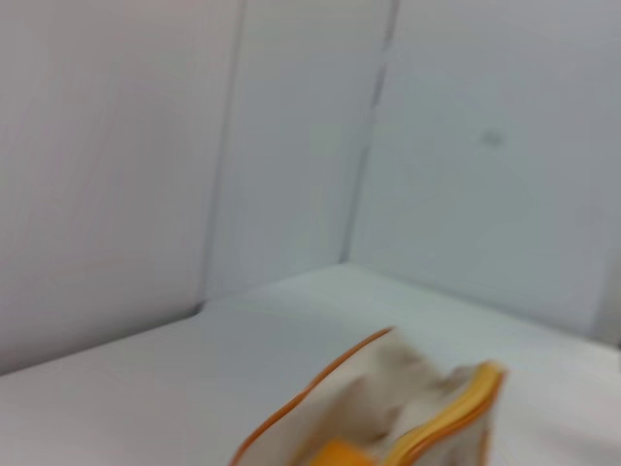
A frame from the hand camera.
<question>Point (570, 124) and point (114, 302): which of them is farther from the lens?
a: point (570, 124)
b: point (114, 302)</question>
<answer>a: point (570, 124)</answer>
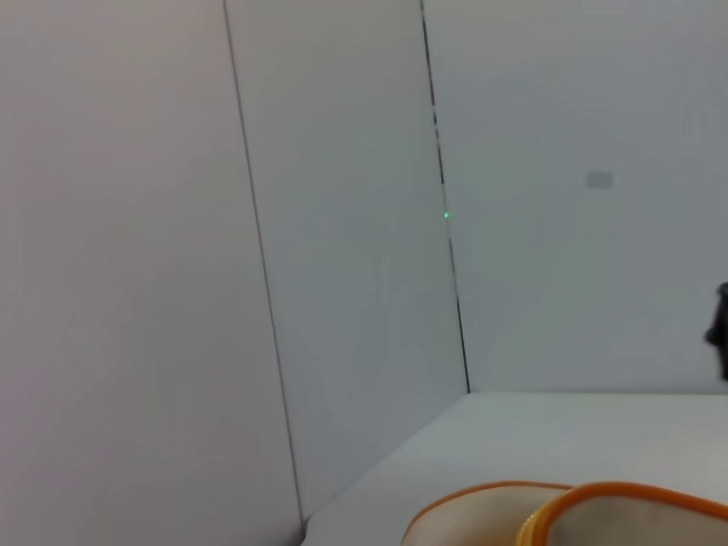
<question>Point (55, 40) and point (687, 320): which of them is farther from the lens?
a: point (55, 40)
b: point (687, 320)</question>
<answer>b: point (687, 320)</answer>
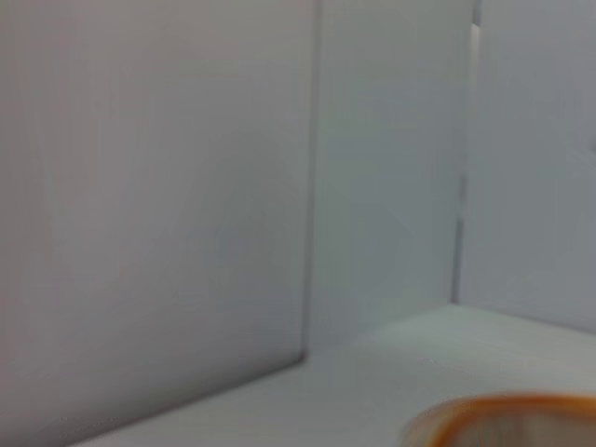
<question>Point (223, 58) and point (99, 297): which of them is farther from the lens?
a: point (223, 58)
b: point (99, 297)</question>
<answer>a: point (223, 58)</answer>
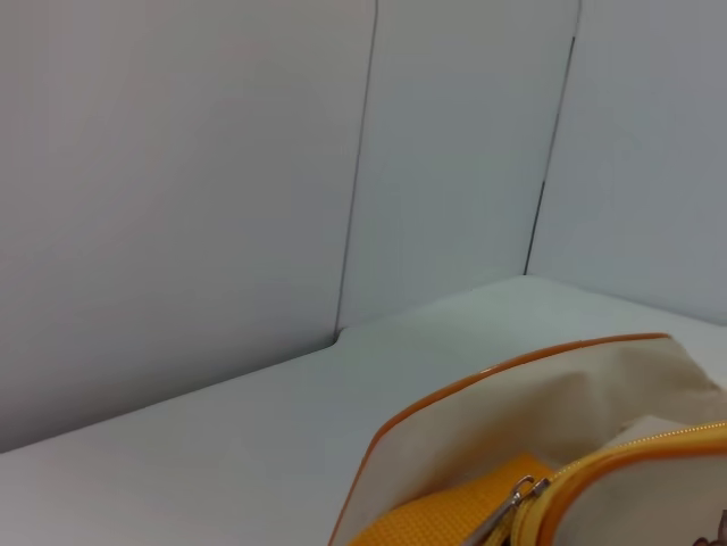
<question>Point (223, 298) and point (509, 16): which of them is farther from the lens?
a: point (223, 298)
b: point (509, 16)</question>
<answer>b: point (509, 16)</answer>
